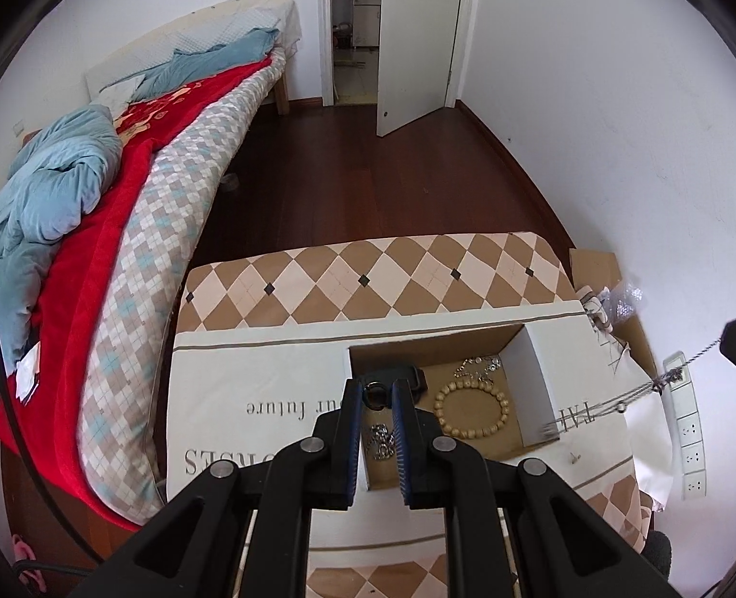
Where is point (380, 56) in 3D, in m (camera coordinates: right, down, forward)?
(0.052, -1.131, 1.032)

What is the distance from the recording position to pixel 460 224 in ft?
3.545

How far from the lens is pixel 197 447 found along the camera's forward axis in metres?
0.253

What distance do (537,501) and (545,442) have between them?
8.97 inches

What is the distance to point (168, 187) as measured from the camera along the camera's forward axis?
0.474 metres

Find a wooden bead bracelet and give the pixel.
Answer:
(471, 412)

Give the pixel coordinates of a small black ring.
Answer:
[375,395]

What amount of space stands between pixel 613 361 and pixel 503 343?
573 mm

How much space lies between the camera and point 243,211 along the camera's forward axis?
1.113m

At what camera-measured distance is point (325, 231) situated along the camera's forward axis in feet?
3.423

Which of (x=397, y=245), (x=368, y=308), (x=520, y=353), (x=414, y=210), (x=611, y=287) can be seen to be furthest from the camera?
(x=414, y=210)

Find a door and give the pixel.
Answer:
[411, 56]

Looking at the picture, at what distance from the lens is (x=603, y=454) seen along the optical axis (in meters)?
0.240

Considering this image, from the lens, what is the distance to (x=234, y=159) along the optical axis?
1.348 meters

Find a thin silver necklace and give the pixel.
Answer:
[632, 396]

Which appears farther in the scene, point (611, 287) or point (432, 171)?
point (432, 171)

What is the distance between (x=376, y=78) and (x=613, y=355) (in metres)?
2.771

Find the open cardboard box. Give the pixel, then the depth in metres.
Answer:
(533, 385), 0.246 metres

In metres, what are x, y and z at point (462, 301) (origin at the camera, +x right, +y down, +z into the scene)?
(0.118, 0.003, 0.356)

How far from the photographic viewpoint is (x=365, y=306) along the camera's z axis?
1.149 ft

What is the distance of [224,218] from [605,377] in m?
1.293

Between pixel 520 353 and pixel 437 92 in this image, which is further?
pixel 437 92

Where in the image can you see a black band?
(415, 374)
